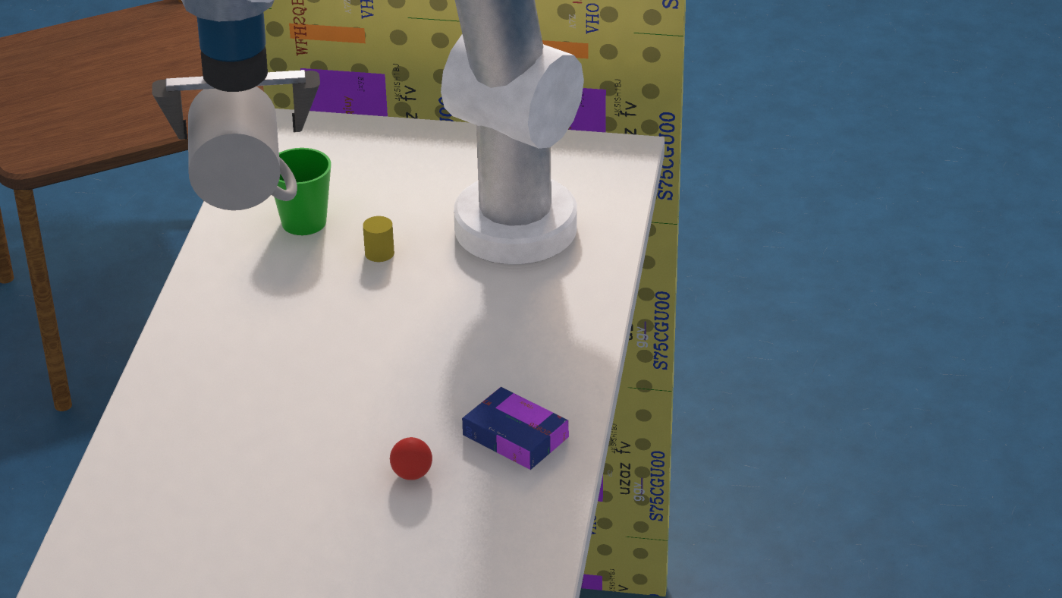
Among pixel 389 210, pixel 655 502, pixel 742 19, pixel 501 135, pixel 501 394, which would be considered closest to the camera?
pixel 501 394

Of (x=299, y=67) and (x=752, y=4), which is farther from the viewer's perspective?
(x=752, y=4)

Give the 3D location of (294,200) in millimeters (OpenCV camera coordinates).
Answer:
(-260, -108, 2437)

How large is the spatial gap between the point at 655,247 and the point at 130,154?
3.046 ft

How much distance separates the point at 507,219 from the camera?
241.9 centimetres

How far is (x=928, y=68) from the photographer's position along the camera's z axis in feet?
14.342

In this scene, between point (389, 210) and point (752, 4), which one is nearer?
point (389, 210)

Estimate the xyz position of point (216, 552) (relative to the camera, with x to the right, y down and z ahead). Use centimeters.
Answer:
(-29.4, 23.7, 207.2)

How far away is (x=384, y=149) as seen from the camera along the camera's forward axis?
2610mm

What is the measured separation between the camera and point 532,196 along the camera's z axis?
7.897ft

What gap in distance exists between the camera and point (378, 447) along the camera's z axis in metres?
2.188

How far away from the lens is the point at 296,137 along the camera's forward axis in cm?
263.2

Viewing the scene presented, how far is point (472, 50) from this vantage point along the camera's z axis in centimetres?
228.8

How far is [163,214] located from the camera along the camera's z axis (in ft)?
13.162

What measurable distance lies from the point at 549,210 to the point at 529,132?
0.511 ft

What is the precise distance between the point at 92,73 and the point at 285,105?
825mm

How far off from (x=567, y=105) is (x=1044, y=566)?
130.3 cm
